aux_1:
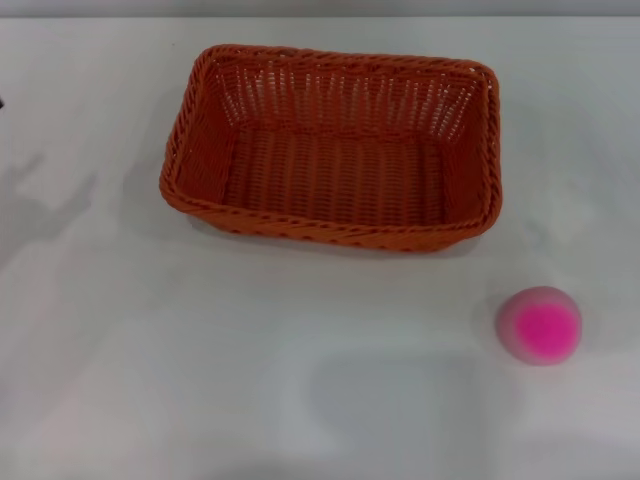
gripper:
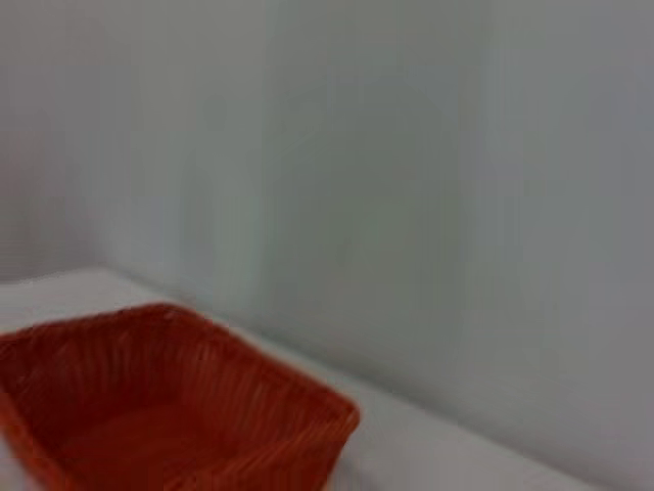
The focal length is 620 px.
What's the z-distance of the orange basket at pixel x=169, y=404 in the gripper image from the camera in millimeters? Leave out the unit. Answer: 614
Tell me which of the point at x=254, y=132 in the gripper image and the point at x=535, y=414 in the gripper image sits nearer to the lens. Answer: point at x=535, y=414 in the gripper image
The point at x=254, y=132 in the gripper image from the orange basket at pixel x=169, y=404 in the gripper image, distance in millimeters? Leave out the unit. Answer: 315
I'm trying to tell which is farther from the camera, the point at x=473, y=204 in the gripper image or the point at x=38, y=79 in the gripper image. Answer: point at x=38, y=79 in the gripper image
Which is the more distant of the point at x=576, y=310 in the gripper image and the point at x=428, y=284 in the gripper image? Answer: point at x=428, y=284 in the gripper image
